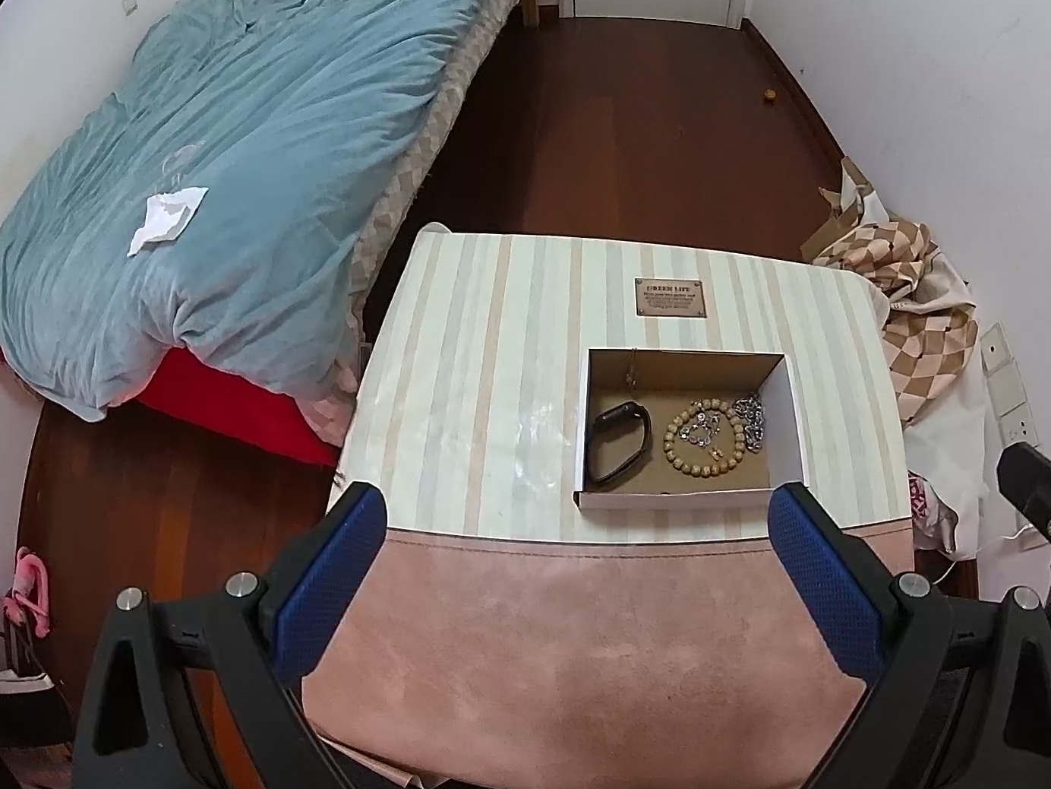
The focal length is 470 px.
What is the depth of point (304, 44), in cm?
66.7
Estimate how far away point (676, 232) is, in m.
1.152
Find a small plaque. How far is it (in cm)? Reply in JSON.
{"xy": [657, 298], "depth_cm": 49.3}
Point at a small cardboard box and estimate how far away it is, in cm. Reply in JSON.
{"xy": [661, 380], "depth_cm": 41.8}
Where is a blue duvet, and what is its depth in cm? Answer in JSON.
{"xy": [282, 89], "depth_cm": 55.2}
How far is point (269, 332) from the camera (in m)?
0.395
